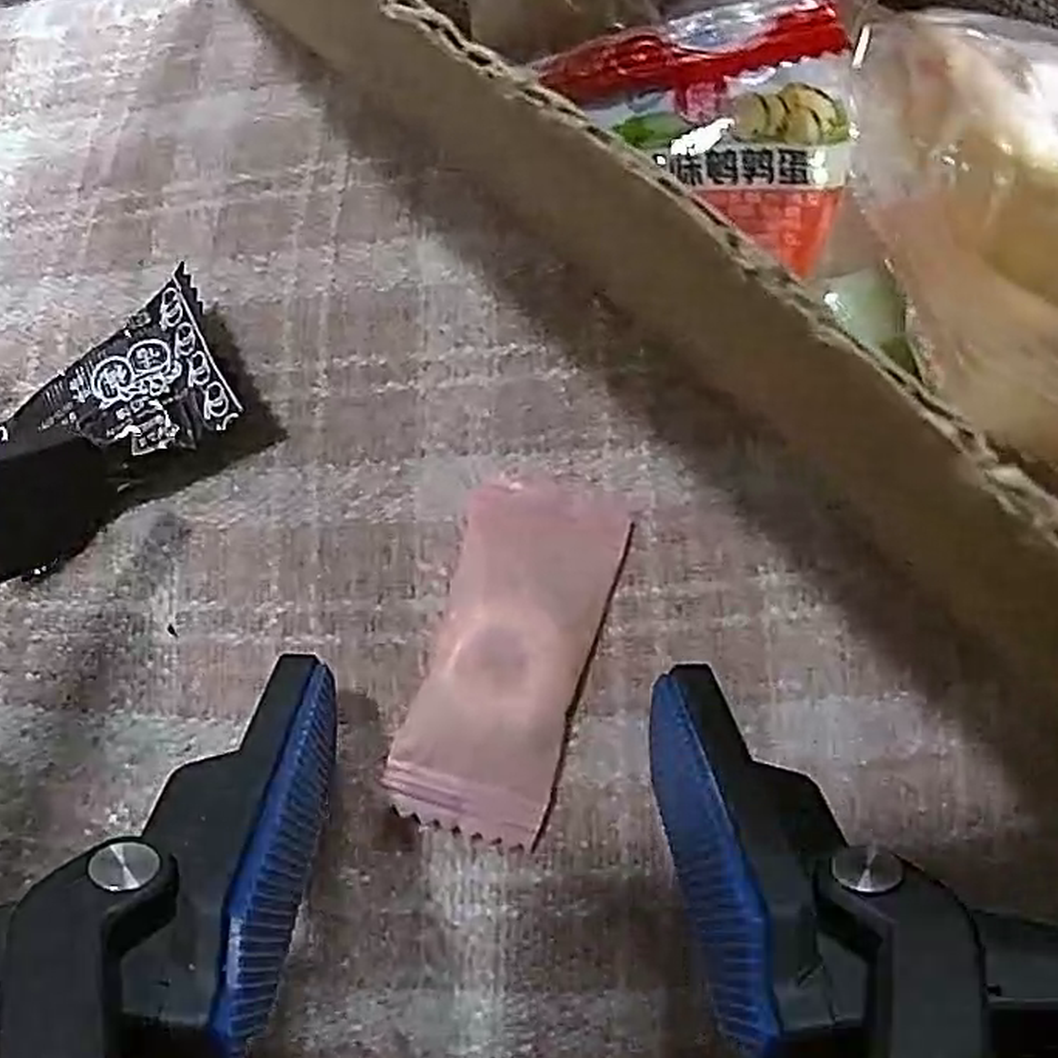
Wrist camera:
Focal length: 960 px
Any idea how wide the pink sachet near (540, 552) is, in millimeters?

20

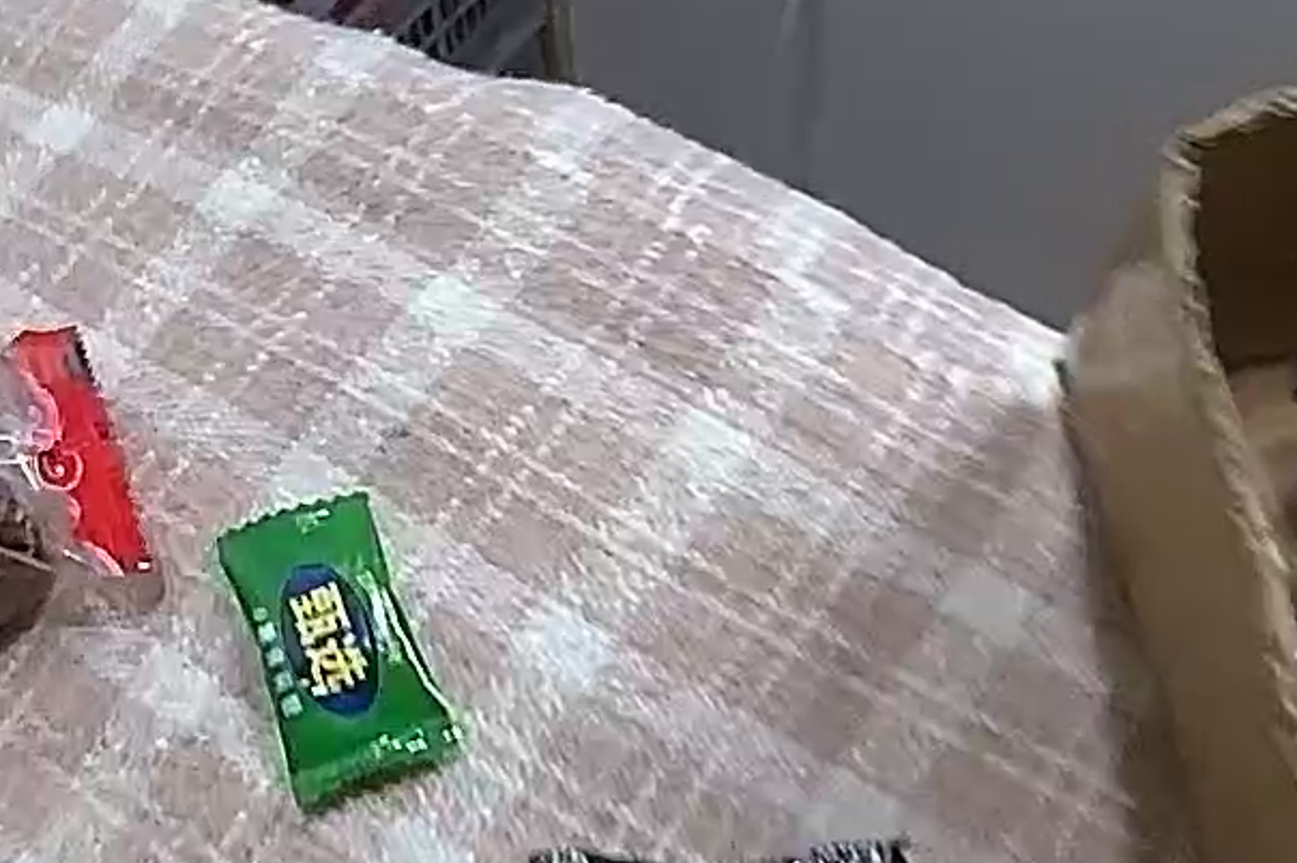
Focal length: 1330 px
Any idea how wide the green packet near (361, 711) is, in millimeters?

22

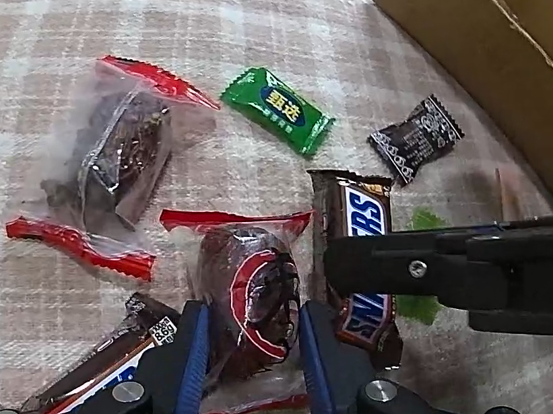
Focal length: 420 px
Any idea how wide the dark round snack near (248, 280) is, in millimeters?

25

